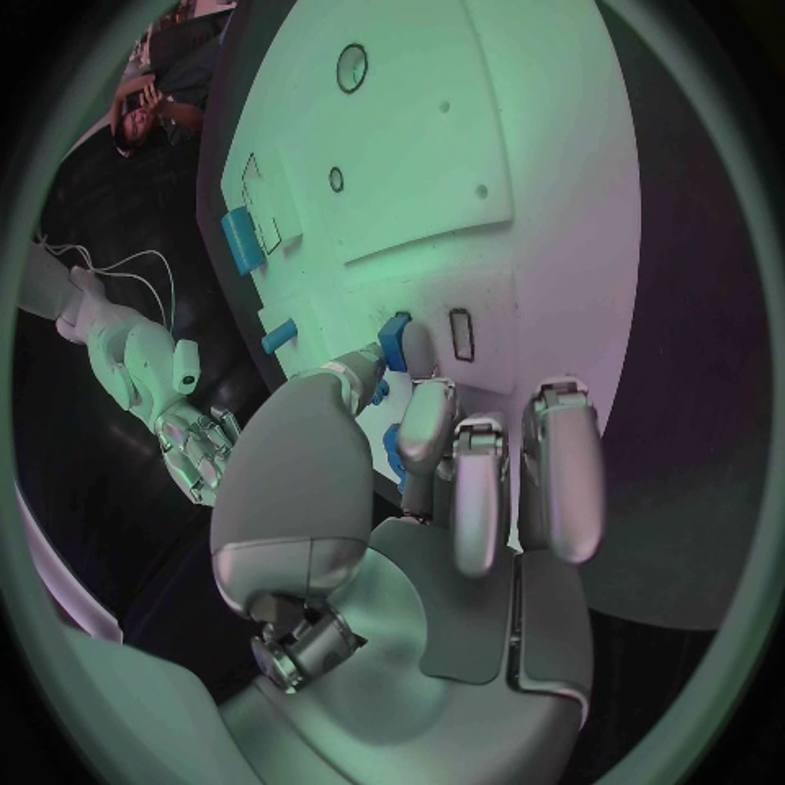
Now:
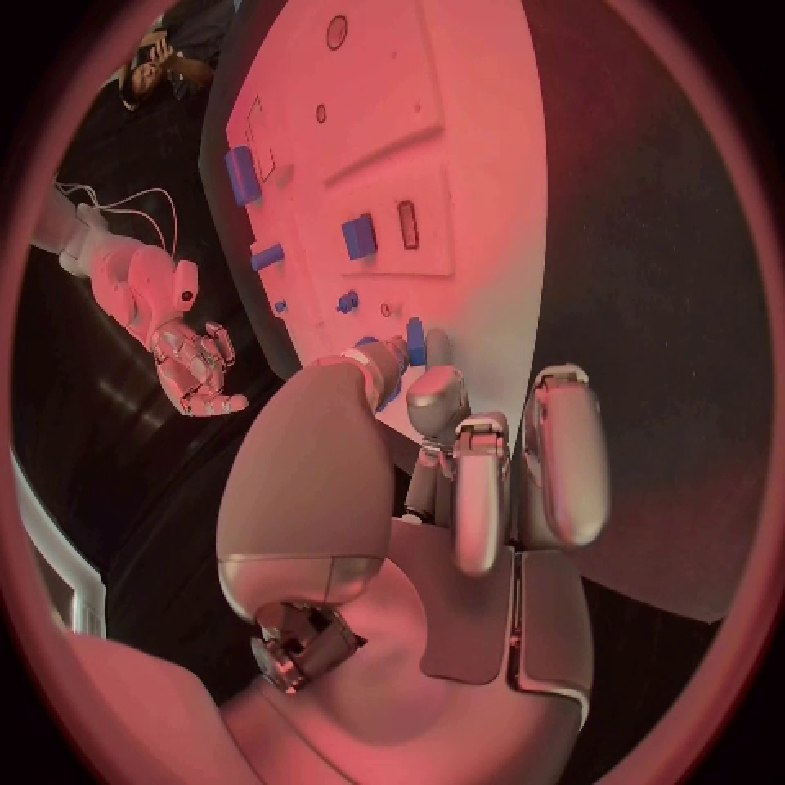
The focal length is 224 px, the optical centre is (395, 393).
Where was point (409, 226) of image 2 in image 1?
[463, 337]
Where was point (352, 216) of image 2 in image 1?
[385, 311]
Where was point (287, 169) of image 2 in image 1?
[295, 239]
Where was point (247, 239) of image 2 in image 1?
[253, 304]
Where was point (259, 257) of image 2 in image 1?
[271, 337]
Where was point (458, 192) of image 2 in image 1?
[526, 304]
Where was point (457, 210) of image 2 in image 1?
[522, 324]
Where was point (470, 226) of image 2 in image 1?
[537, 344]
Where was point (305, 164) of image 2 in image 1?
[317, 236]
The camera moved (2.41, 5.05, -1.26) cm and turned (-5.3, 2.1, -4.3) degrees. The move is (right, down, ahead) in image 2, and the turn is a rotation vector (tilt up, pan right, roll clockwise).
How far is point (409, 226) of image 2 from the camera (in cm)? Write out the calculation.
Match in image 1: (463, 337)
Lens distortion: too large to triangulate
Depth by eye ≈ 12.1 cm
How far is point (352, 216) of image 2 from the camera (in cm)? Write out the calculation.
Match in image 1: (385, 311)
Lens distortion: too large to triangulate
Depth by eye ≈ 14.3 cm
